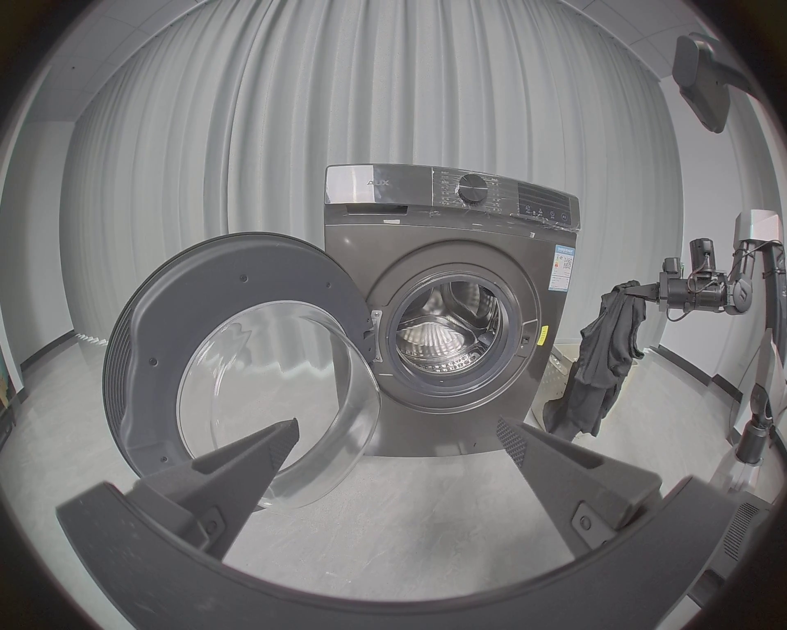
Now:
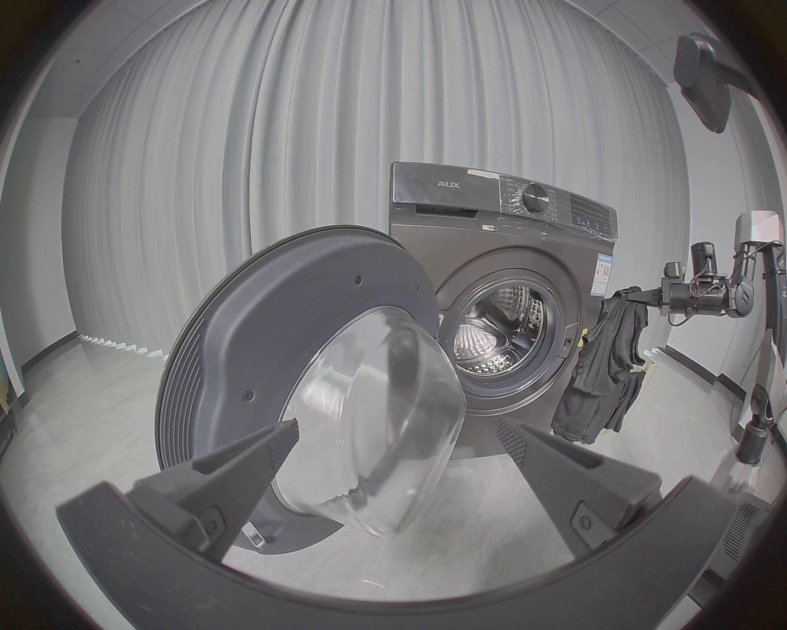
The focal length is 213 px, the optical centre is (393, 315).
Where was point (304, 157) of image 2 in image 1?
[277, 162]
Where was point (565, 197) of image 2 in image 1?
[511, 186]
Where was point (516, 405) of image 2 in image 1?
[474, 404]
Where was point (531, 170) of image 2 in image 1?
[505, 167]
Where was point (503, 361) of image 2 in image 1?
[469, 359]
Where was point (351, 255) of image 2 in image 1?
[234, 258]
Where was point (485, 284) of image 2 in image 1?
[424, 279]
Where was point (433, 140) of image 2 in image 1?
[400, 141]
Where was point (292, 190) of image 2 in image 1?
[267, 195]
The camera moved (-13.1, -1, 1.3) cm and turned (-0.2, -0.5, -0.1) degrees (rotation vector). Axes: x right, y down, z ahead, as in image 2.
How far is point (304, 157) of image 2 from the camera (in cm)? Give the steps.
Same point in image 1: (277, 162)
Lens distortion: too large to triangulate
Estimated depth: about 75.7 cm
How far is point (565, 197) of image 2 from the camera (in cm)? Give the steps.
Same point in image 1: (511, 186)
Lens distortion: too large to triangulate
Estimated depth: about 35.8 cm
